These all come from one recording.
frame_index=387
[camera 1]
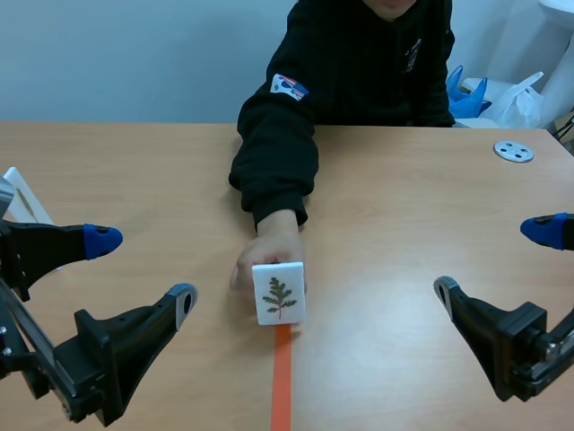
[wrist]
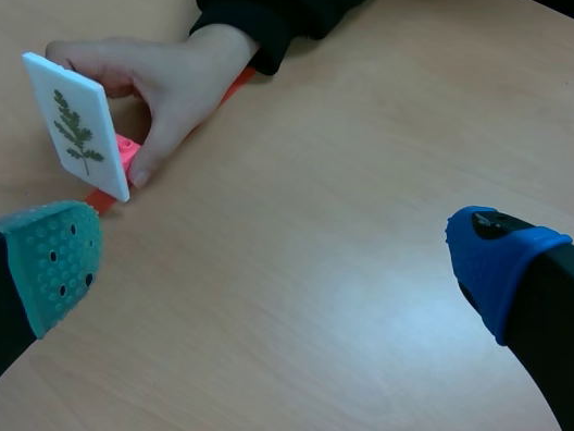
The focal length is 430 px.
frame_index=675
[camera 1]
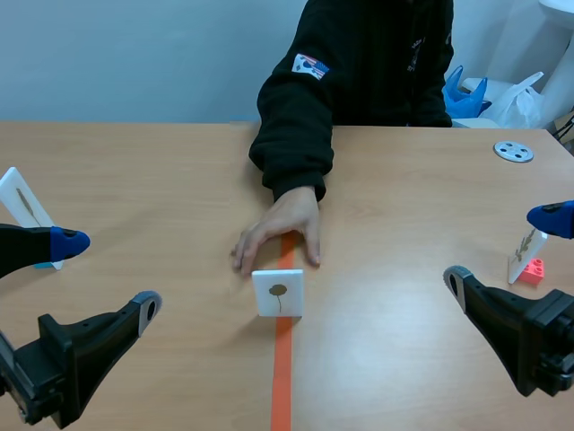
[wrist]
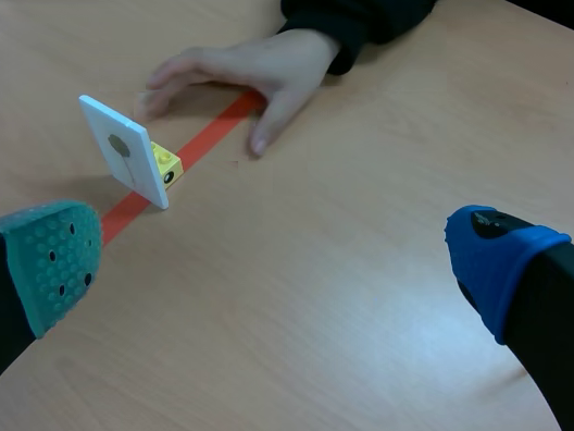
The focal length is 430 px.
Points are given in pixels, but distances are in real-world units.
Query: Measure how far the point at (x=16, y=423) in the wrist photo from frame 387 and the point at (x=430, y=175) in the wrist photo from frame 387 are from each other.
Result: 34.2 centimeters
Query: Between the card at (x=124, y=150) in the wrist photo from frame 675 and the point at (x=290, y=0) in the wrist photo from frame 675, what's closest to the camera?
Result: The nearer one is the card at (x=124, y=150) in the wrist photo from frame 675.
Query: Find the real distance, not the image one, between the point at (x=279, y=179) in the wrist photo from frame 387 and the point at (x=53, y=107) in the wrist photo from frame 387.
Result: About 16.6 centimeters apart.
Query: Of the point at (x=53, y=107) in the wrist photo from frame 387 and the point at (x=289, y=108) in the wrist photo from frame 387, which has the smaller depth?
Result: The point at (x=53, y=107) in the wrist photo from frame 387 is closer to the camera.
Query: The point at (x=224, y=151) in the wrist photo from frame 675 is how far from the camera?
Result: Roughly 38.6 centimeters from the viewpoint.
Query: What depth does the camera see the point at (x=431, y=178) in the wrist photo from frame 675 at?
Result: 38.0 centimeters, roughly.
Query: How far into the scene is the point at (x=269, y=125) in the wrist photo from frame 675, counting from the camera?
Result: Roughly 37.7 centimeters from the viewpoint.
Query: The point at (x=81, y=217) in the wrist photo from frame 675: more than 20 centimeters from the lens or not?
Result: no
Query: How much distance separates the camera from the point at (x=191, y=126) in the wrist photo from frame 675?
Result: Roughly 39.8 centimeters from the viewpoint.
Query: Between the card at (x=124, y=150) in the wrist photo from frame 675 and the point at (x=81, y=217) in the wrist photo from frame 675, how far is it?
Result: About 22.0 centimeters apart.
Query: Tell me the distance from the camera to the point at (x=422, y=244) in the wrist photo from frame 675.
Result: It's 34.6 centimeters away.
